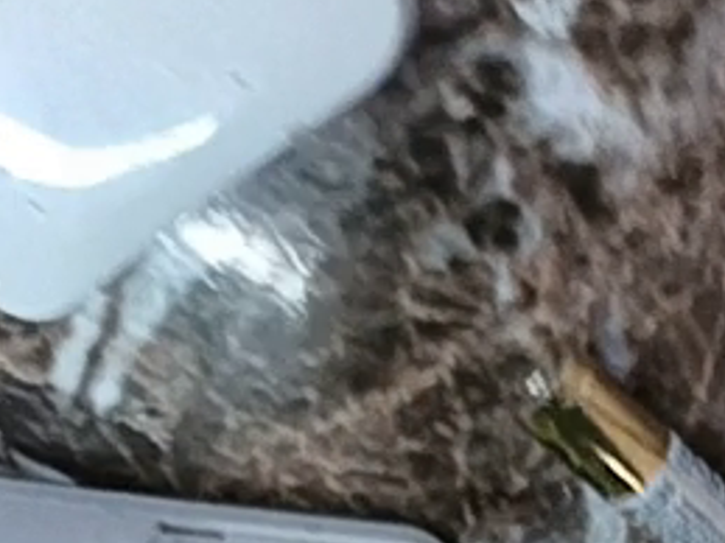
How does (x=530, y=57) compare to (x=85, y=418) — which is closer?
(x=530, y=57)

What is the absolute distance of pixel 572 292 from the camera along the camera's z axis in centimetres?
9.8

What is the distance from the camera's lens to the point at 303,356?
105mm

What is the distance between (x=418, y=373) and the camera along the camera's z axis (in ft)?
0.340

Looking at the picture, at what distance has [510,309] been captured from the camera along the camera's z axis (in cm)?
10.0

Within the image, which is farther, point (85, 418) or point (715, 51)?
point (85, 418)

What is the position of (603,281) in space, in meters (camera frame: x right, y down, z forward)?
(0.025, 0.001, 0.097)

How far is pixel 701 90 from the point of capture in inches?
3.50

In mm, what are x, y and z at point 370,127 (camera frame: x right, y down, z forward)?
(1, -14, 95)

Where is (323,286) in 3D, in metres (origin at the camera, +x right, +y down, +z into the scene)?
(-0.004, 0.002, 0.102)

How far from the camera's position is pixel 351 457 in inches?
4.27

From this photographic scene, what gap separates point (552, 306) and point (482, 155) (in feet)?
0.057

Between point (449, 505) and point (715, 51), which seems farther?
point (449, 505)

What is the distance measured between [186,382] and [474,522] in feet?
0.123

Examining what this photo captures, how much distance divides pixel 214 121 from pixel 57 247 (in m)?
0.022

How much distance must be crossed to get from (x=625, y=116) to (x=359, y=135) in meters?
0.026

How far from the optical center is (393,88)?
93 millimetres

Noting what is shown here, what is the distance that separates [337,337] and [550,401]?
2.5 centimetres

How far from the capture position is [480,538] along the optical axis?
110mm

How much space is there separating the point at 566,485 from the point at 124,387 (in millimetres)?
53

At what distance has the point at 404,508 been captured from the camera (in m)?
0.110
